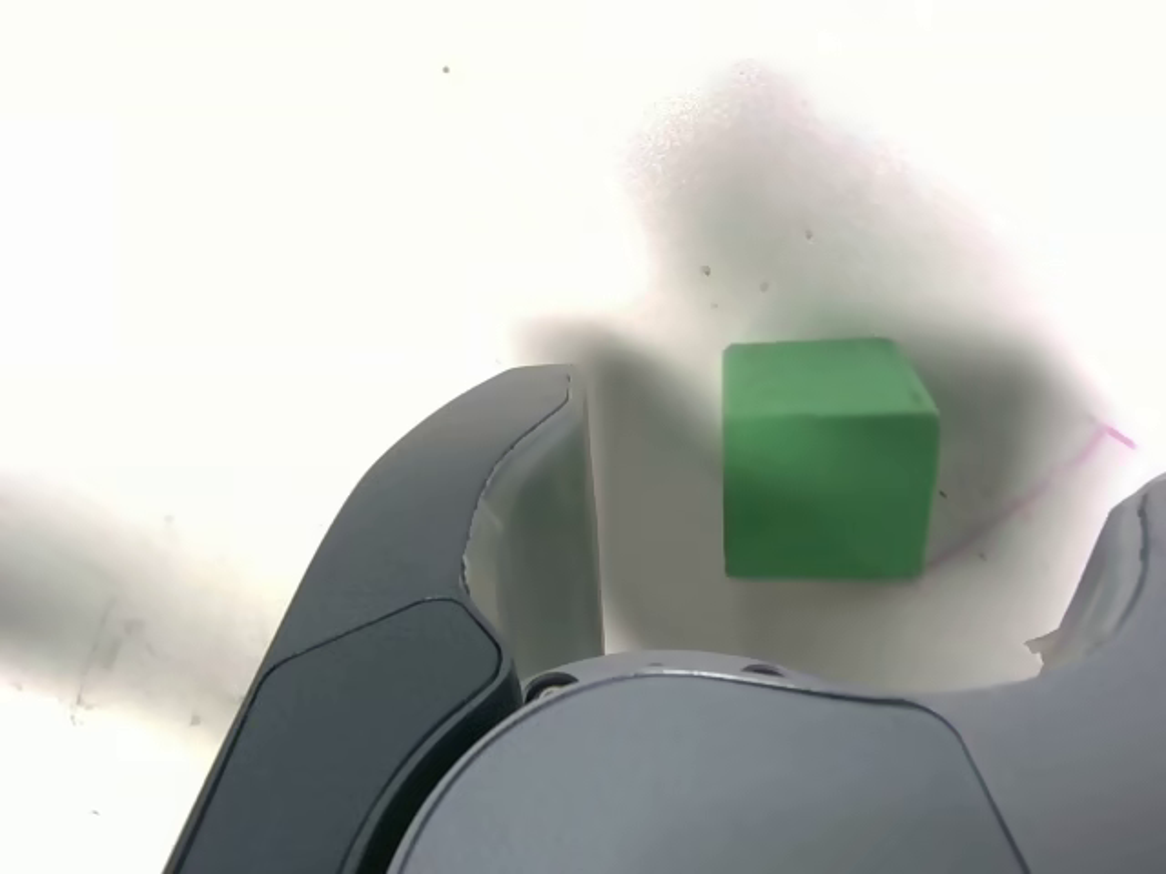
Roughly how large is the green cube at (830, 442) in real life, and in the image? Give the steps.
Real size ≈ 5.4 cm
Edges: (830, 339), (830, 578)
Apparent size = 578 - 339 = 239 px
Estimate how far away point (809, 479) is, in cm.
14.0
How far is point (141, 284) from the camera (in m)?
0.193
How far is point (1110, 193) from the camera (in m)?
0.143
